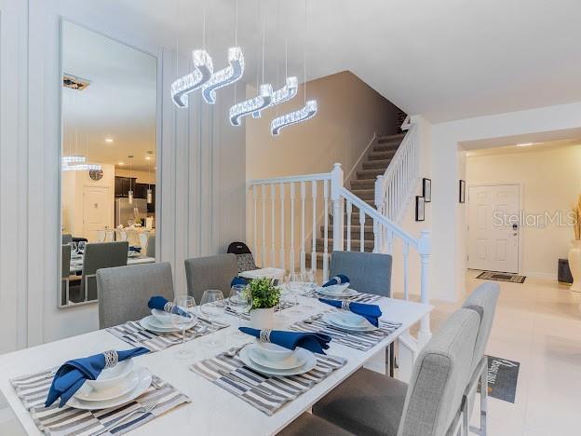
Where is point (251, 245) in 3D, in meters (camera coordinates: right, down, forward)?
(-0.42, 0.30, 3.73)

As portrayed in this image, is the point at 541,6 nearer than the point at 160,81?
Yes

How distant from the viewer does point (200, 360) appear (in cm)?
112

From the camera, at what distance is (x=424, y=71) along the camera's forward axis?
3.36m

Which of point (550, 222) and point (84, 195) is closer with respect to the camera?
point (84, 195)

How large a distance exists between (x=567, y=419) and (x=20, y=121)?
384 centimetres

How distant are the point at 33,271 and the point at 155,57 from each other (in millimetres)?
1856

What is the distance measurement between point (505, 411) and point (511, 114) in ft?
12.7

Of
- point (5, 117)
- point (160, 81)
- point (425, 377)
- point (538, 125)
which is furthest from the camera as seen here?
point (538, 125)

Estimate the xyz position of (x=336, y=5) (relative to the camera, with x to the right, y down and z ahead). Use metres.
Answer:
(0.32, -1.46, 2.32)

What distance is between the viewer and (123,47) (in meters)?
2.58

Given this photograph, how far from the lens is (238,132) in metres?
3.54

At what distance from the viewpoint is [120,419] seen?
80cm

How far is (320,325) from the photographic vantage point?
1.46m

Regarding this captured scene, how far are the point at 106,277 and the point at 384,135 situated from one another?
6870mm

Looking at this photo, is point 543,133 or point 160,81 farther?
point 543,133

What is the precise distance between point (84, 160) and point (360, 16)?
2211 mm

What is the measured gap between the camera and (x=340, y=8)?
7.75 feet

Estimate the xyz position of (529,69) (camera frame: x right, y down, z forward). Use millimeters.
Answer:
(2287, -1422, 3248)

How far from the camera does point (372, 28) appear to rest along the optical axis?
260cm

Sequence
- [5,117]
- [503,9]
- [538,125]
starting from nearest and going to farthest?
1. [5,117]
2. [503,9]
3. [538,125]

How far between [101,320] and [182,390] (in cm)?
90

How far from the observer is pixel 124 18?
246cm
